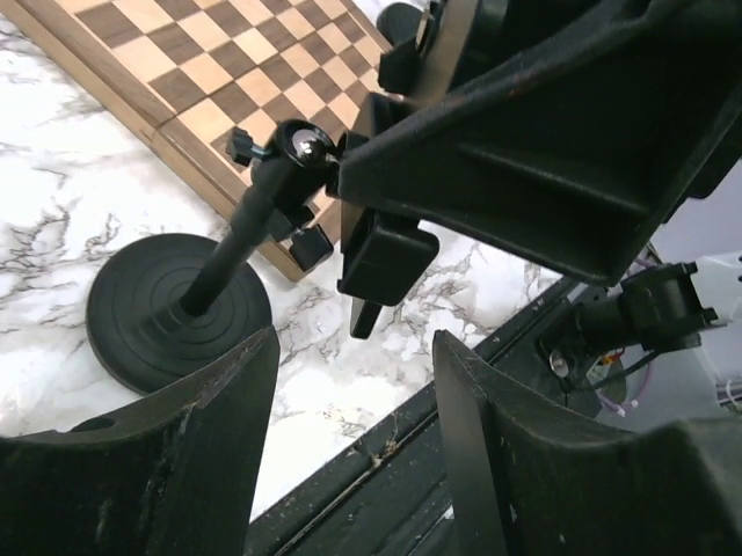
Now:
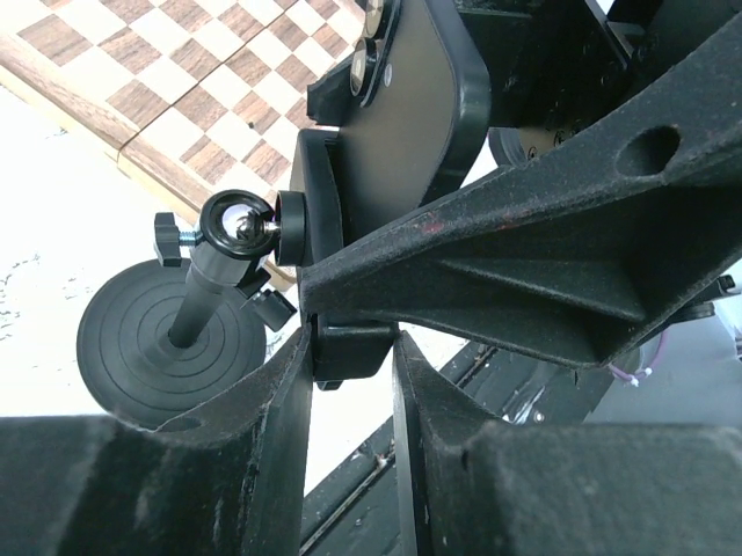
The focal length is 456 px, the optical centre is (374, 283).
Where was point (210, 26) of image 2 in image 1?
[249, 33]
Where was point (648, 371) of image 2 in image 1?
[634, 403]
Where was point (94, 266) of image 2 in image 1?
[118, 234]
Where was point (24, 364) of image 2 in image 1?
[41, 316]
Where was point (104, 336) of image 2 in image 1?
[122, 297]
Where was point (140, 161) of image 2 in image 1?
[175, 141]
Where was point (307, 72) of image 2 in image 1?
[333, 85]
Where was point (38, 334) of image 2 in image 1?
[58, 289]
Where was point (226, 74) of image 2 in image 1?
[260, 76]
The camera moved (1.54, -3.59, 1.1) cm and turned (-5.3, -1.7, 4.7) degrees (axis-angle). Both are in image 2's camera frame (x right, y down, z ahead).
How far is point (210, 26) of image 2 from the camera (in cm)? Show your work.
In image 1: (249, 33)
Lens distortion: small
Corrected for the turn = (249, 33) rotated by (5.3, 1.7, -4.7) degrees = (234, -11)
Shift in y = -11 − 26 = -37 px
Pixels from centre = -11 − 283 = -294 px
Depth = (focal length × move down − pixels from centre × move ahead) ÷ shift = (456 × (-3.59) − (-294) × 1.1) ÷ (-37) = (-1637.04 − (-323.4)) ÷ (-37) = -1313.64 ÷ (-37) = 35.5 cm
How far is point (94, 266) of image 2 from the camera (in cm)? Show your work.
In image 1: (118, 234)
Lens distortion: small
Corrected for the turn = (118, 234) rotated by (5.3, 1.7, -4.7) degrees = (128, 213)
Shift in y = 213 − 266 = -53 px
Pixels from centre = 213 − 283 = -70 px
Depth = (focal length × move down − pixels from centre × move ahead) ÷ shift = (456 × (-3.59) − (-70) × 1.1) ÷ (-53) = (-1637.04 − (-77)) ÷ (-53) = -1560.04 ÷ (-53) = 29.4 cm
